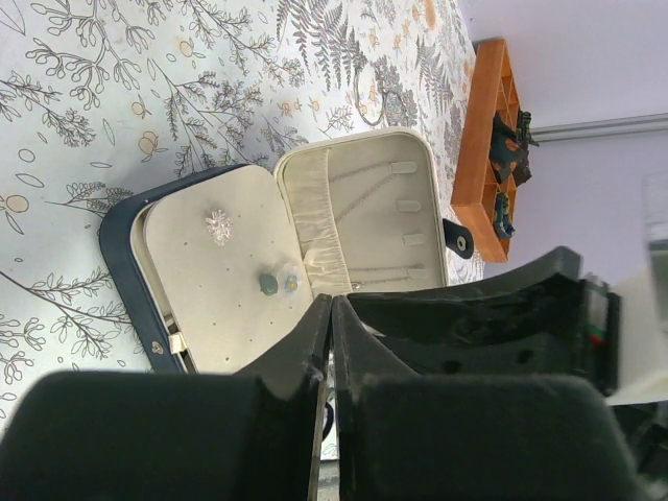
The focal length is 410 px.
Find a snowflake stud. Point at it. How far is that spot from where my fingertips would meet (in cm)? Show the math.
Where the fingertips would meet: pixel (326, 306), depth ≈ 14.9 cm
Snowflake stud: pixel (219, 223), depth ≈ 23.3 cm
Forward = object depth - fingertip depth = 23.3 - 14.9 = 8.4 cm
Right of the fingertips ≈ -6.3 cm
Down from the fingertips ≈ -3.7 cm
Distance = sqrt(forward^2 + right^2 + down^2) = sqrt(8.4^2 + (-6.3)^2 + (-3.7)^2) = 11.1 cm
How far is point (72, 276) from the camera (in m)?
0.203
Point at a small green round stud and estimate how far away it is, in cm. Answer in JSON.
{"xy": [267, 281], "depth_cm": 26.5}
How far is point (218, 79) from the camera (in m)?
0.272
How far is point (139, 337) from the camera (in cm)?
23.2
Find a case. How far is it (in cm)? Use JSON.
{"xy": [344, 219], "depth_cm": 29.4}
